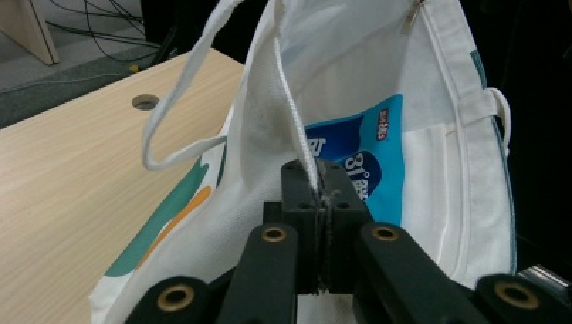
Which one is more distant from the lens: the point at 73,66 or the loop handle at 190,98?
point at 73,66
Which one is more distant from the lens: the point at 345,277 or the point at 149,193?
point at 149,193
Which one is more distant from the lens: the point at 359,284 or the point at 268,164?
point at 268,164
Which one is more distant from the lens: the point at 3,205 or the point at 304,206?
point at 3,205
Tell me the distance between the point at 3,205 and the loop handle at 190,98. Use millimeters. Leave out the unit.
332
